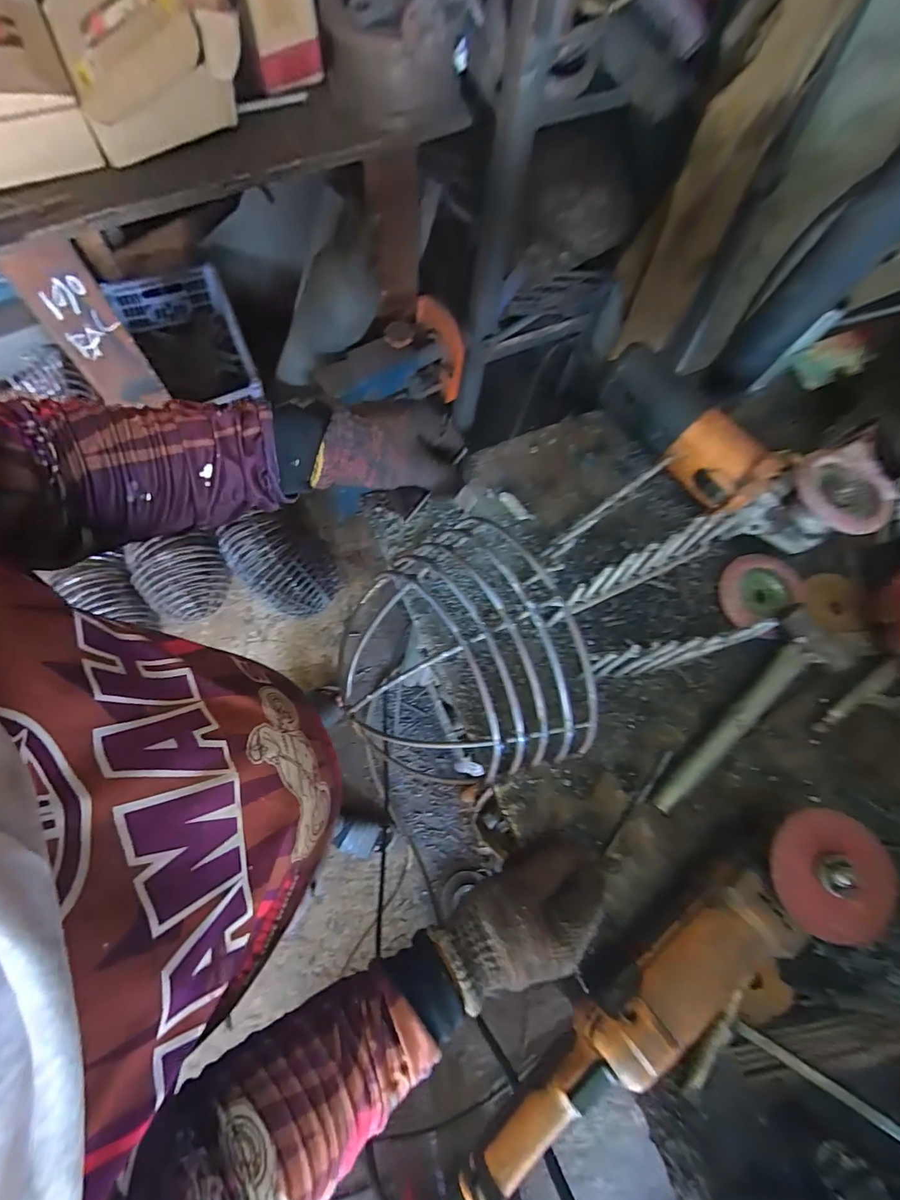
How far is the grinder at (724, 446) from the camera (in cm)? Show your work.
Endpoints: (599, 394), (891, 522)
True span ≈ 31.9 cm
Apparent span = √((891 − 599)² + (522 − 394)²) = 319 px
Focal length ≈ 460 px
Depth = focal length × true span / apparent span = 460 × 31.9 / 319 = 46.0 cm
